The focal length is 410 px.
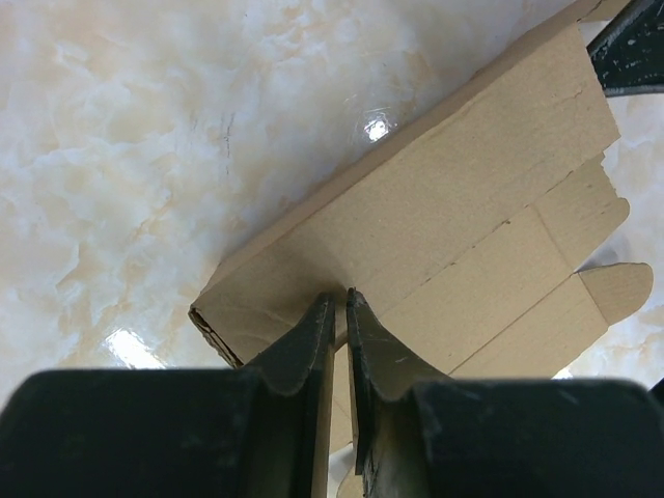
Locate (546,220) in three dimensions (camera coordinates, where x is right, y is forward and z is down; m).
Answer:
(0.132, 0.255, -0.018)

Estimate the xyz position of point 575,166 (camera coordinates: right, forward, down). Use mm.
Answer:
(95, 160, -33)

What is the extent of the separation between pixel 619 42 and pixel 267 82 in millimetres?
160

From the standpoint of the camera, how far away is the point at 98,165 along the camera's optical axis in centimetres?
20.9

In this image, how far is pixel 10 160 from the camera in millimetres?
202

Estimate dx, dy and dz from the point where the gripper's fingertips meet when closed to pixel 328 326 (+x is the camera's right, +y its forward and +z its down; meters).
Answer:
(-0.004, -0.033, 0.003)

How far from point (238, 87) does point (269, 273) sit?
124 millimetres

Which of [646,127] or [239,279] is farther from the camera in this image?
[646,127]

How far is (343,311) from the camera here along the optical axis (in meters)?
0.150

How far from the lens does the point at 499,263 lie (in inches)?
10.01

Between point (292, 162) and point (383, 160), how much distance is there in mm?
89

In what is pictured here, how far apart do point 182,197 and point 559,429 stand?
0.712 ft

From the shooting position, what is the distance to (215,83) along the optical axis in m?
0.214

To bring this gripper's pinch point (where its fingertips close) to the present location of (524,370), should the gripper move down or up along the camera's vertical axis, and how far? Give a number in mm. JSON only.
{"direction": "down", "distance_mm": 60}

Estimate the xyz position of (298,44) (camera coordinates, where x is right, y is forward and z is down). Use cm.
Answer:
(-2.1, 21.9, -11.1)

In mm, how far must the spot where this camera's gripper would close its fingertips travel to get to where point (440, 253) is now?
43

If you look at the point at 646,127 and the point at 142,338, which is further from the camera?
the point at 646,127

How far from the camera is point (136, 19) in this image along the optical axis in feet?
0.669

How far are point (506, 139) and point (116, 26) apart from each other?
7.72 inches

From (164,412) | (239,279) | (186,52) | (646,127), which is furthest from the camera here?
(646,127)

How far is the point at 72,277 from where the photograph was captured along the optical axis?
21.4 cm

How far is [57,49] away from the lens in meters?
0.200

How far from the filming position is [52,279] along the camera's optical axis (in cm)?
21.2

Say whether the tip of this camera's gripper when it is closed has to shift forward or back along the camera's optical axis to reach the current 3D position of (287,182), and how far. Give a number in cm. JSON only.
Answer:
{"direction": "forward", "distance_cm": 7.7}

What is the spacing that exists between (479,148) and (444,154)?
0.014 metres

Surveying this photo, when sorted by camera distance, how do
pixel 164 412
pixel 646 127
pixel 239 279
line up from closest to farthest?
pixel 164 412 < pixel 239 279 < pixel 646 127
